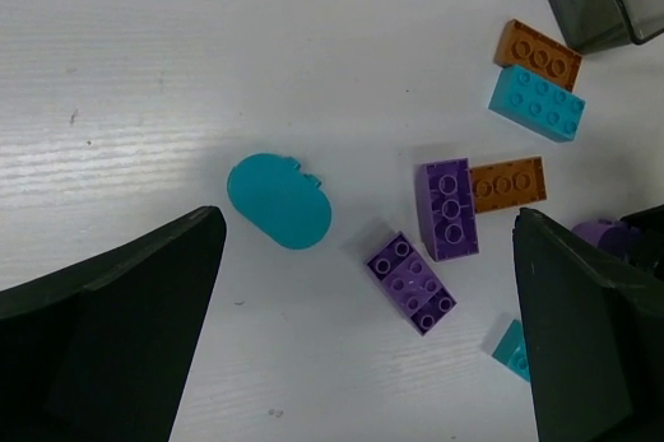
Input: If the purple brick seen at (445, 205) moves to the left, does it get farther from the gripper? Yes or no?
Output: no
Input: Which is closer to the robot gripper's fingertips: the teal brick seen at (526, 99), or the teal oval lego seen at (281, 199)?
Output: the teal oval lego
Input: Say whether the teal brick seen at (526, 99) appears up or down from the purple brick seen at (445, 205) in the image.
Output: up
